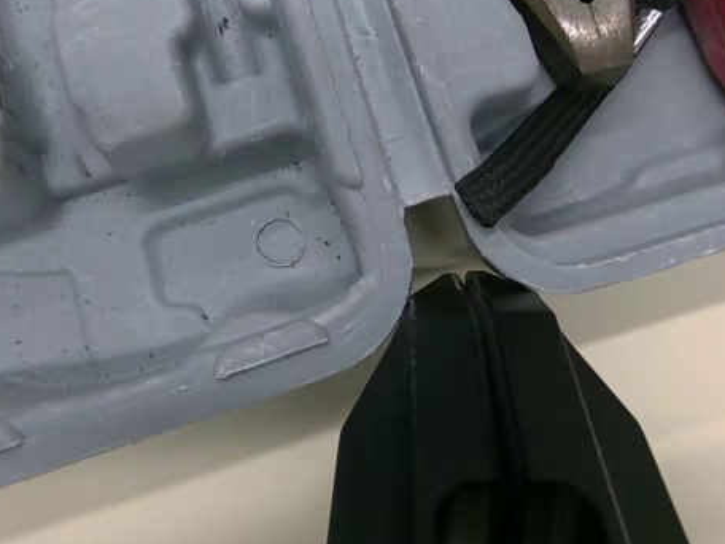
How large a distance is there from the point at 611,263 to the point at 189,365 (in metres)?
0.062

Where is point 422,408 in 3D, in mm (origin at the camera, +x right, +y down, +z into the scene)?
(6, 14, 65)

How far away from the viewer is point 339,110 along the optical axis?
92 millimetres

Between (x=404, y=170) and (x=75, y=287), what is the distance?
0.188 feet

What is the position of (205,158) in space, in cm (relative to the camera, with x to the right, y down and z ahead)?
(-2.5, -1.8, 10.1)

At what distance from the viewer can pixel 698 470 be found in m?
0.109

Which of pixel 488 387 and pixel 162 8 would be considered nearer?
pixel 488 387

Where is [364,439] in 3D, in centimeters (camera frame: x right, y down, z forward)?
(0.0, 1.7, 6.5)

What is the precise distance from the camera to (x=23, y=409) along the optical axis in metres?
0.093

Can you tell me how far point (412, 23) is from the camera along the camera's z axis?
9.3 cm

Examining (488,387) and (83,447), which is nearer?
(488,387)

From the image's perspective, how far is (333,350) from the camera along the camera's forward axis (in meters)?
0.087

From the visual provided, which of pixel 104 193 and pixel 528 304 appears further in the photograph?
pixel 104 193

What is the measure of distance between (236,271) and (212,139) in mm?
21

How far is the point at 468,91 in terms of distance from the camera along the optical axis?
93mm

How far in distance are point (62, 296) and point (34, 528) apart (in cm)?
3.9

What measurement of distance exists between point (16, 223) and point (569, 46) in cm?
9.4

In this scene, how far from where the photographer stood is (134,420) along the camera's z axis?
8.8 centimetres

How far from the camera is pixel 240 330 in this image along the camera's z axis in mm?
93

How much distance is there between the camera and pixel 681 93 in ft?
0.351
